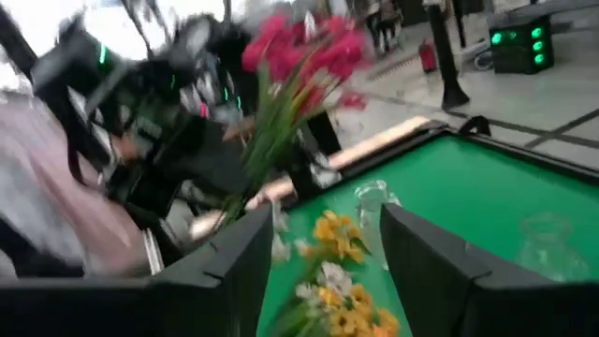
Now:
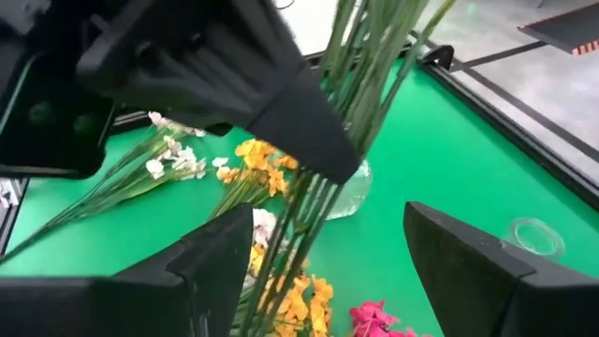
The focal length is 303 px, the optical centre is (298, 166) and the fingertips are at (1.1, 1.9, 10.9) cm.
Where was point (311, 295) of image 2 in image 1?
[377, 324]
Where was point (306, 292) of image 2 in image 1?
[373, 324]
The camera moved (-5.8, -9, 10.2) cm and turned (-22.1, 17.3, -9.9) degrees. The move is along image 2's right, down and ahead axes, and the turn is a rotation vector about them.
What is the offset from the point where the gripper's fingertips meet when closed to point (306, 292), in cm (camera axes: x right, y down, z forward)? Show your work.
In image 1: (373, 324)
Lens distortion: small
Corrected for the turn = (373, 324) rotated by (22.1, -17.3, 9.9) degrees = (261, 195)
Disparity in y = 195 - 292 = -97 px
Pixels from centre = 195 - 166 = 29 px
Depth = (focal length · move down - pixels from centre · move ahead) / disparity = (303 · (-9) - 29 · 10.2) / (-97) = (-2727 - 295.8) / (-97) = -3022.8 / (-97) = 31.2 cm
Right of the camera = (x - centre x) · depth / focal length = (306 - 298) · 31.2 / 303 = 0.8 cm
Down from the camera = (y - centre y) · depth / focal length = (292 - 166) · 31.2 / 303 = 13.0 cm
Offset = (right, down, depth) - fingertips = (0.8, 13.0, 31.2) - (1.1, 1.9, 10.9) = (-0.3, 11.1, 20.3) cm
If I closed now, would that point be between the fingertips? no
